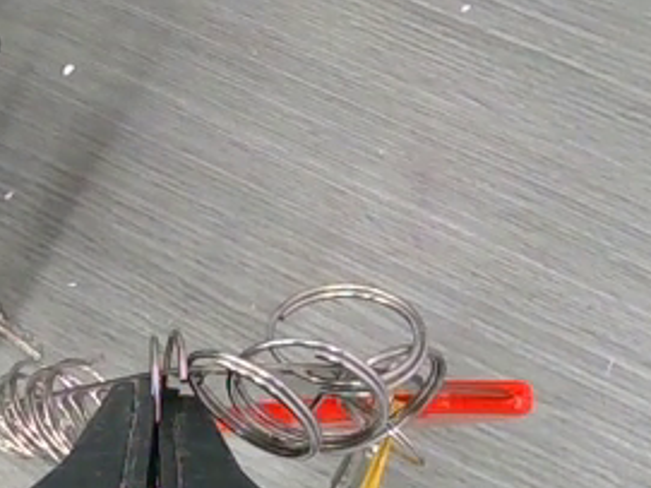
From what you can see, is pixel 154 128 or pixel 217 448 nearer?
pixel 217 448

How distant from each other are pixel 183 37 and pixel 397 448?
197 mm

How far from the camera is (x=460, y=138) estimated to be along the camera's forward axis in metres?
0.408

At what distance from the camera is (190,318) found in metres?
0.386

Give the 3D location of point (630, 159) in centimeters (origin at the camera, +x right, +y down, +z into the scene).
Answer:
(12.2, -3.3, 40.8)

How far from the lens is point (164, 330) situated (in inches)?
15.11

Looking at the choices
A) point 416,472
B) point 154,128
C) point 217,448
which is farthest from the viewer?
point 154,128

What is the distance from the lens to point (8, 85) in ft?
1.330

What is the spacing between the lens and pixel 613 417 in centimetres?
38.4

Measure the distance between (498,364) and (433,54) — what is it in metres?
0.133

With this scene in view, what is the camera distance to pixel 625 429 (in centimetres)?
38.3

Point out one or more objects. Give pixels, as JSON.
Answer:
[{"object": "keyring", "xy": [303, 405]}]

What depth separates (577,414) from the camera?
1.259 feet

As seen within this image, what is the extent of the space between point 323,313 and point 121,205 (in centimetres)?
9.7

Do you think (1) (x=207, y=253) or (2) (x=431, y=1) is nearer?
(1) (x=207, y=253)

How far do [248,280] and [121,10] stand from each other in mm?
134

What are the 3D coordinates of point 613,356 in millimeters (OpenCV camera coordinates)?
(111, 45, 390)

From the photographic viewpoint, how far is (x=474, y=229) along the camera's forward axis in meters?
0.399
